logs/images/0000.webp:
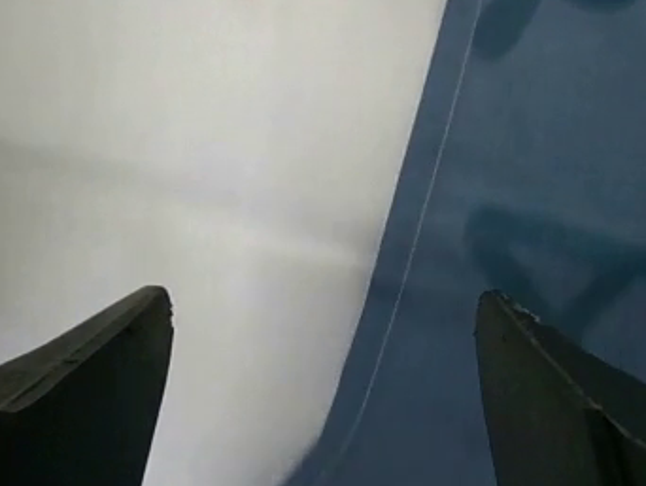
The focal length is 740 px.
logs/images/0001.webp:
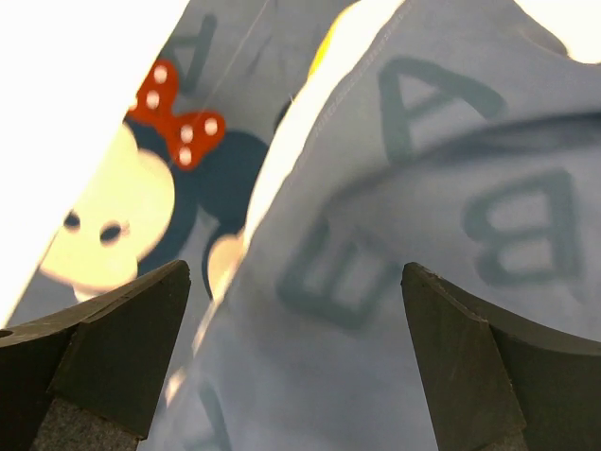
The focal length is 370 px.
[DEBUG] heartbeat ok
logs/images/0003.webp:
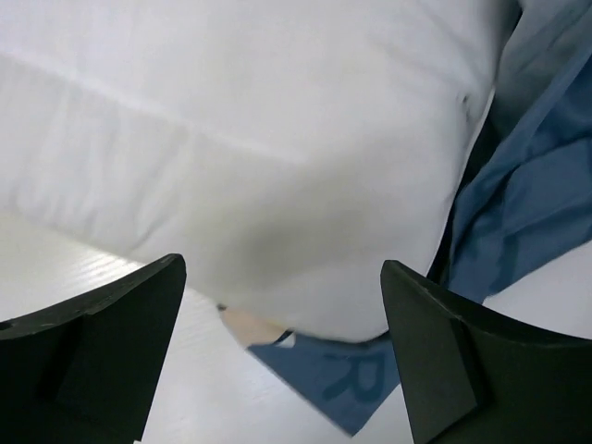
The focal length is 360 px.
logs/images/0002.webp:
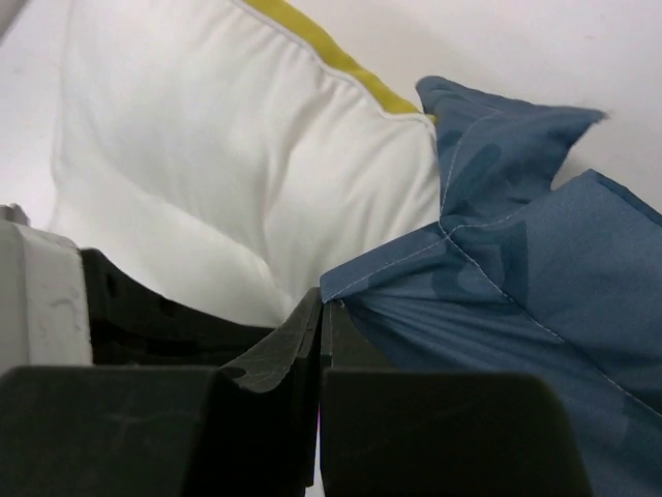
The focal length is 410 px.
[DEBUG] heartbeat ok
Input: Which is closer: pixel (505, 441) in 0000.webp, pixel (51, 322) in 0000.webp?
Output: Pixel (505, 441) in 0000.webp
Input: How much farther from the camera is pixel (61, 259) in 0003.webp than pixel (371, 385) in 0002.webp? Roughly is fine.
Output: 255 mm
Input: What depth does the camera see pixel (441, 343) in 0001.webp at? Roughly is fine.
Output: 106 mm
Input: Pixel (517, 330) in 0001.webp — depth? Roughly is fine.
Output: 79 mm
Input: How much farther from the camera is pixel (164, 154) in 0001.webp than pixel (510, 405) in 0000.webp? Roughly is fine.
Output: 166 mm
